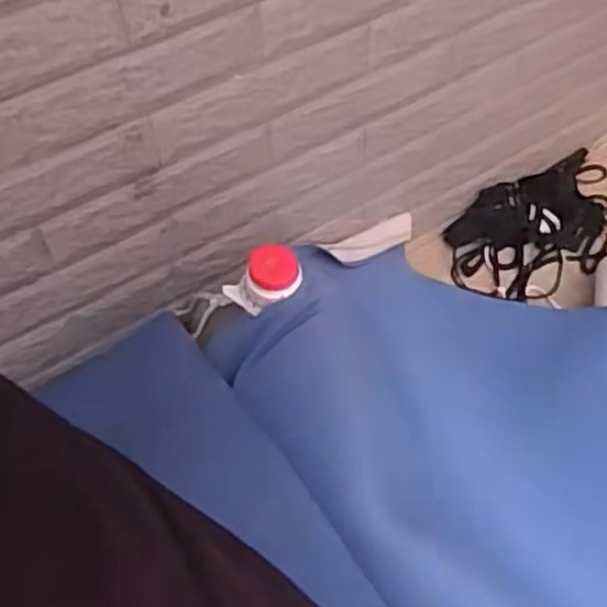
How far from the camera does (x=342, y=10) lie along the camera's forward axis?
0.694 m

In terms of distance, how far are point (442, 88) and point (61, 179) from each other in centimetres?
45.7

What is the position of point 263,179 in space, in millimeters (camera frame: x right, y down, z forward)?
(-43, -132, 791)

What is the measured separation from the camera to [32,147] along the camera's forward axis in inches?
23.59

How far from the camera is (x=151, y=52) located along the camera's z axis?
1.988 ft

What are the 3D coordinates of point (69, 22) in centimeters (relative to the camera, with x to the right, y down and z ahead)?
(-17.5, -21.0, 54.6)

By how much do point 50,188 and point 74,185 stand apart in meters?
0.022

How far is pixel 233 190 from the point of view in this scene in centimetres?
77.6

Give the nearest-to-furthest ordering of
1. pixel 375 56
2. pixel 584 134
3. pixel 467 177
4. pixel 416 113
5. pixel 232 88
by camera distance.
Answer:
pixel 232 88 < pixel 375 56 < pixel 416 113 < pixel 467 177 < pixel 584 134

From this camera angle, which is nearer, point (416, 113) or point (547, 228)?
point (416, 113)

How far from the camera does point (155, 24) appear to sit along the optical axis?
59.0cm

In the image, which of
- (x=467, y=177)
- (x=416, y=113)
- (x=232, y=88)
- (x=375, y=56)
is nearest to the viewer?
(x=232, y=88)

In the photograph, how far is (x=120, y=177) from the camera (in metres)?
0.677

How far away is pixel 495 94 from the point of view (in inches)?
36.89

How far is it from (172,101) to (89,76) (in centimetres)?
8.5

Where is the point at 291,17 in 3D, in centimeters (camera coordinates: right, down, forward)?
(-1.1, -26.1, 66.5)

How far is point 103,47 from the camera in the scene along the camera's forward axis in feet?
1.895

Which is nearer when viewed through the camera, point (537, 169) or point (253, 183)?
point (253, 183)

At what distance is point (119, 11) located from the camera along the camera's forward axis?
56.3cm

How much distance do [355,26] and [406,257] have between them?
0.421 meters

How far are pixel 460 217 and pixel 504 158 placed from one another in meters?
0.103

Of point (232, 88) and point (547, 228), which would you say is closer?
point (232, 88)

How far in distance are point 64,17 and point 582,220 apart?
2.723 ft
